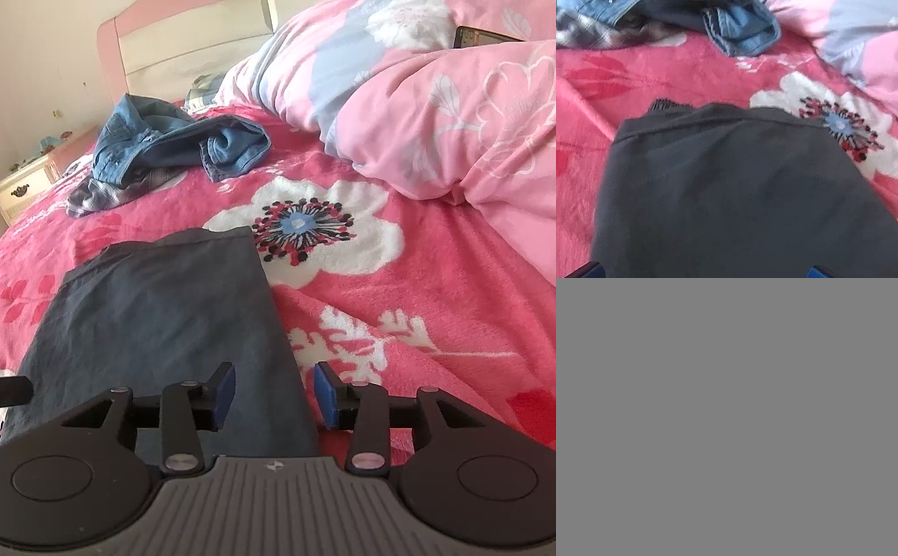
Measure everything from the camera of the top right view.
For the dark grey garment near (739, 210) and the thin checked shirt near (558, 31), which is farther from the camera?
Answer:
thin checked shirt
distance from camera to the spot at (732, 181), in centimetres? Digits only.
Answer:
24.8
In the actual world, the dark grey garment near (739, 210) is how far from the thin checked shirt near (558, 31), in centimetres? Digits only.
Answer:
40.6
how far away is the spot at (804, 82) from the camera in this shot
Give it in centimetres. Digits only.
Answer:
47.8
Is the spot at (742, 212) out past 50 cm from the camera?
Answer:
no
